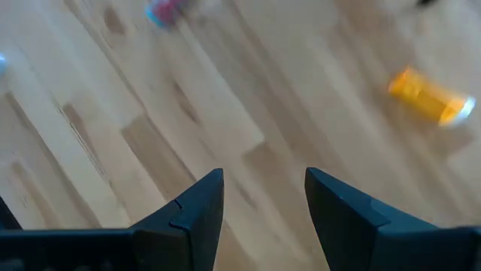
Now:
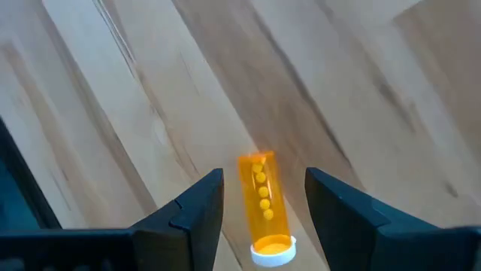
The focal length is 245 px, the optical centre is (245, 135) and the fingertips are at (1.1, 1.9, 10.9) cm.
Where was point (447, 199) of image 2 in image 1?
[275, 244]
